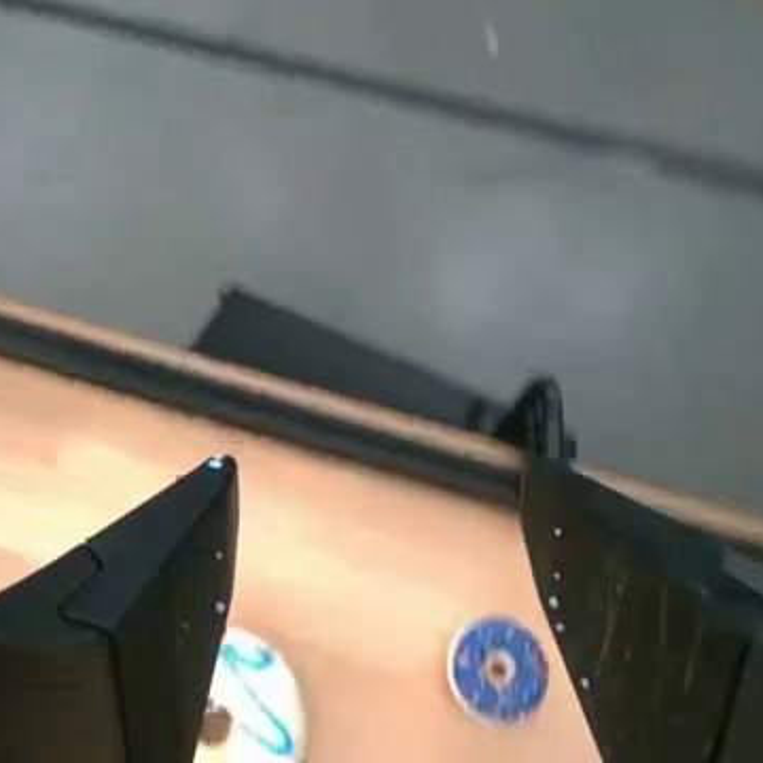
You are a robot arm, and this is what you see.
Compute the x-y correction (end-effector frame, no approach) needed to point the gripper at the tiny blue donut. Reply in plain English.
Move 7.3 centimeters right and 19.3 centimeters down to align with the tiny blue donut.
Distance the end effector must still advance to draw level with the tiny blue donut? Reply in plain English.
Estimated 17.3 centimeters.
